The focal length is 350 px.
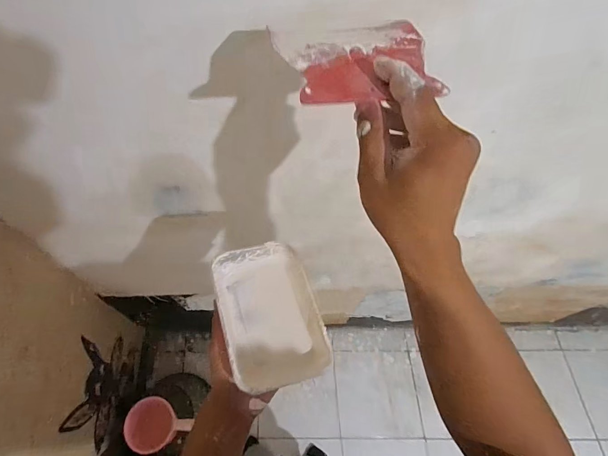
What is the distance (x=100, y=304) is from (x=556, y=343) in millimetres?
1628

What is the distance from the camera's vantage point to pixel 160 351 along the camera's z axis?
1.25m

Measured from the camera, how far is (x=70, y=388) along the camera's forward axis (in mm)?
789

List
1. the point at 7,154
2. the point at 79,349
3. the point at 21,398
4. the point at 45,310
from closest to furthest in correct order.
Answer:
the point at 7,154, the point at 21,398, the point at 45,310, the point at 79,349

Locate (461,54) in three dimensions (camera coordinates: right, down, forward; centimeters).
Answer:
(15.2, -17.1, 36.6)

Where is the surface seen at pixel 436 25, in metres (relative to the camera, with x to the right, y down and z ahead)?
(0.122, -0.190, 0.347)

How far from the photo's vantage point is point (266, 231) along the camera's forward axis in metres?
0.68

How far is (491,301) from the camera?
110.4 cm

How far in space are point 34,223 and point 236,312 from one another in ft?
1.67

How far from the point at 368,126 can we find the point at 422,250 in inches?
3.80

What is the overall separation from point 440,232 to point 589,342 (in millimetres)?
1588

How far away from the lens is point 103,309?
3.098ft

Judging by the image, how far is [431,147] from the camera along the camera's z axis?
9.28 inches

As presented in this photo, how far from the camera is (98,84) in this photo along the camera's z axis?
0.45 m

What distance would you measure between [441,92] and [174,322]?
1.31m

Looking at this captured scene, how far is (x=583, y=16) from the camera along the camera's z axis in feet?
1.24

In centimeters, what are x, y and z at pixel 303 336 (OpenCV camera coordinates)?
(-0.4, 13.7, 44.4)

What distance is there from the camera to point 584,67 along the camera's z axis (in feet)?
1.41

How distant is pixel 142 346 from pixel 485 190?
1145mm

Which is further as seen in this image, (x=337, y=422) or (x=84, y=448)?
(x=337, y=422)

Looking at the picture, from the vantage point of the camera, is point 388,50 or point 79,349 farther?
point 79,349

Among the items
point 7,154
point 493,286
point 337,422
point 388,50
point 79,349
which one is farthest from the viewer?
point 337,422

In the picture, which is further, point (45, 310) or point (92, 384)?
point (92, 384)
